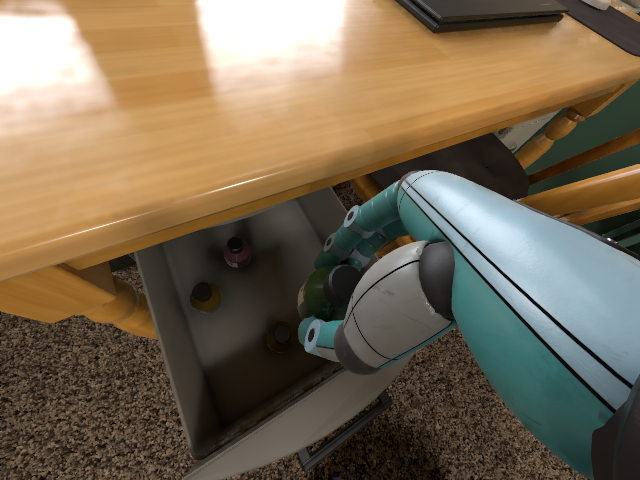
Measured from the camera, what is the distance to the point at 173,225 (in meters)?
0.170

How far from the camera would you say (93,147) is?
0.163 metres

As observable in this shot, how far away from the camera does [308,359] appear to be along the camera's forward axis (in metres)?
0.422

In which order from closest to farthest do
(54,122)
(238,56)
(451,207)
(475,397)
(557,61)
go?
(451,207)
(54,122)
(238,56)
(557,61)
(475,397)

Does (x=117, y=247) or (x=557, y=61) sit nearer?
(x=117, y=247)

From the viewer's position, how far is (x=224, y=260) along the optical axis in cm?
47.5

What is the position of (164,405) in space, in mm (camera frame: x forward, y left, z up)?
(698, 427, -454)

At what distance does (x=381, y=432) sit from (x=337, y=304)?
807 millimetres

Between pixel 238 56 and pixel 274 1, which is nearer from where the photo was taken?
pixel 238 56

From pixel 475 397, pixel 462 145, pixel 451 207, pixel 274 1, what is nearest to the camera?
pixel 451 207

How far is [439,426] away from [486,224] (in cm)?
97.4

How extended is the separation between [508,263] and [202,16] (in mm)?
346

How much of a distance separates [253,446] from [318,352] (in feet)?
0.497

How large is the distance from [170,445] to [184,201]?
2.640ft

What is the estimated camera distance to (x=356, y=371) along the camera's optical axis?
112 millimetres

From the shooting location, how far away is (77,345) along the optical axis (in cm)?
72.5

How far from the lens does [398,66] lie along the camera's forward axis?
0.280m

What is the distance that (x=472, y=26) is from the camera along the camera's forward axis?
0.355 metres

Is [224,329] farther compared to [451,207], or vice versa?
[224,329]

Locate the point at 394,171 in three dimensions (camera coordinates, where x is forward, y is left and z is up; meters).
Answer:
(0.543, -0.159, 0.146)

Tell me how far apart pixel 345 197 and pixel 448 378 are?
78.7cm

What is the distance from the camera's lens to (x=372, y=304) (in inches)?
3.71

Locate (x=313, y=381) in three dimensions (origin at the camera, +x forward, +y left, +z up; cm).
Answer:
(29.2, 0.7, -16.3)
